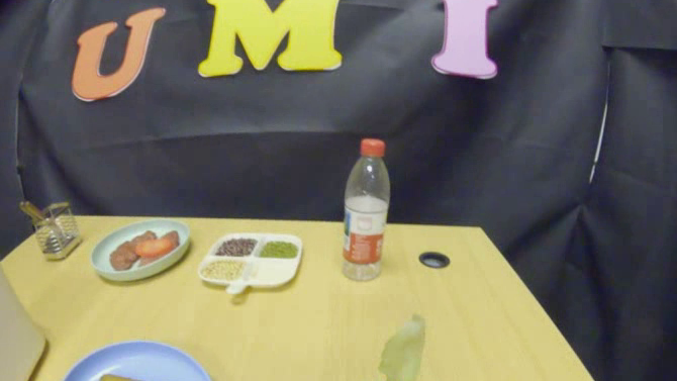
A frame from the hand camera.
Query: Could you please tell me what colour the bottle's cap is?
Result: The bottle's cap is red.
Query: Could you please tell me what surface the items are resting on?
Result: A light wooden table
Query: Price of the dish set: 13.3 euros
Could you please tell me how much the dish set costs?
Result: The dish set costs 13.3 euros.
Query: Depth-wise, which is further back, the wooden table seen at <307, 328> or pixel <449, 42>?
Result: pixel <449, 42>
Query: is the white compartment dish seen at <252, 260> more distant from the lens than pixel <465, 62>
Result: no
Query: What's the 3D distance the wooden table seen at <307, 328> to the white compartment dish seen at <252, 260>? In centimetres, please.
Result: 18.8 cm
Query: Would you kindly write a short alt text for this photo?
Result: A plastic bottle and several dishes of food stand before a black backdrop decorated with colourful letters.
